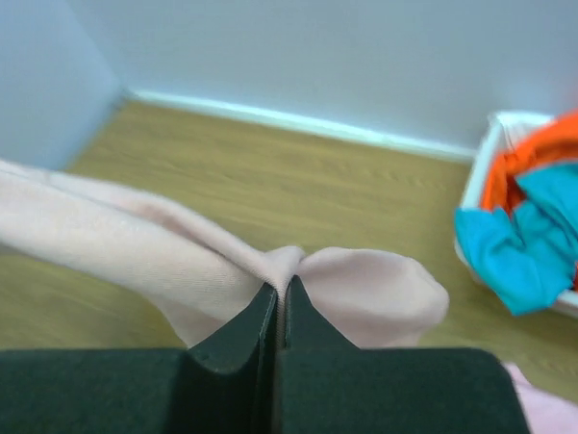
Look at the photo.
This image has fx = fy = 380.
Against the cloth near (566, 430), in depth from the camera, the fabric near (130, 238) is closer.
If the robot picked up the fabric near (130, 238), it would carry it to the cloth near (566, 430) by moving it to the right in the frame.
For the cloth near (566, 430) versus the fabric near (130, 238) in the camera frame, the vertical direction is down.
